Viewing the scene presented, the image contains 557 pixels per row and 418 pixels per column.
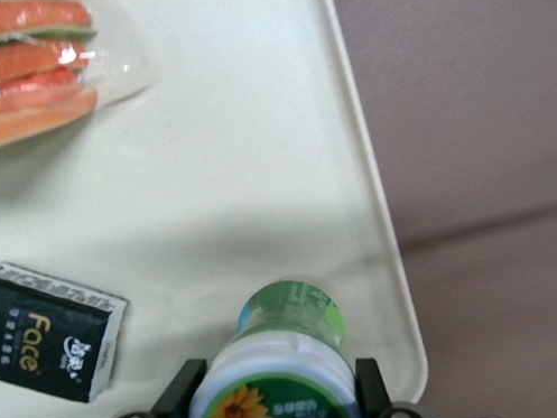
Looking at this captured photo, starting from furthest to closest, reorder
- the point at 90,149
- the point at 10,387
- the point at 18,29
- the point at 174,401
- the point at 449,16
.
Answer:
the point at 10,387, the point at 90,149, the point at 449,16, the point at 18,29, the point at 174,401

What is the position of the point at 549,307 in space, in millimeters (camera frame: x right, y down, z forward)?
(151, 55, 227)

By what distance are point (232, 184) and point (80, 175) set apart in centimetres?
8.0

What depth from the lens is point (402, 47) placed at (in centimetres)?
21.3

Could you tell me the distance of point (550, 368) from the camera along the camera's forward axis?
23.2 cm

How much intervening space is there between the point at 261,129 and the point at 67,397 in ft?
0.559

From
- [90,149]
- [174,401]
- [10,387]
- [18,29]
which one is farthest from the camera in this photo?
[10,387]

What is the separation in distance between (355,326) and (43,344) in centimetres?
16.0

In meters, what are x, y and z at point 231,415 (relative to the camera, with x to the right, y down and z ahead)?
(-0.013, 0.059, 0.122)

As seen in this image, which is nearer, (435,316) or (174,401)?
(174,401)

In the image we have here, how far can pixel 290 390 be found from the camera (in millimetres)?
120

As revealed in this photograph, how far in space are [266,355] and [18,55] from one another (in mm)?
160

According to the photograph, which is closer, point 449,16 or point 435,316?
point 449,16

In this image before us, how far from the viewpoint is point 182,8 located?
0.217 m

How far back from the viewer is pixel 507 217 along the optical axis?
221 millimetres

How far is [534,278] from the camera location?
0.225m

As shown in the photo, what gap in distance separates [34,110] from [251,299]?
0.407ft

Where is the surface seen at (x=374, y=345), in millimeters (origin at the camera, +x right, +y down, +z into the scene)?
(54, 76, 234)

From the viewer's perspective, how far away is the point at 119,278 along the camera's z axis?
0.242 m

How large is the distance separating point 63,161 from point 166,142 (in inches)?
2.19

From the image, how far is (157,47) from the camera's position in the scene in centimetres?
22.1

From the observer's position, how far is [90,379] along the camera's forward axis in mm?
222

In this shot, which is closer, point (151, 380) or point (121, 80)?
point (121, 80)
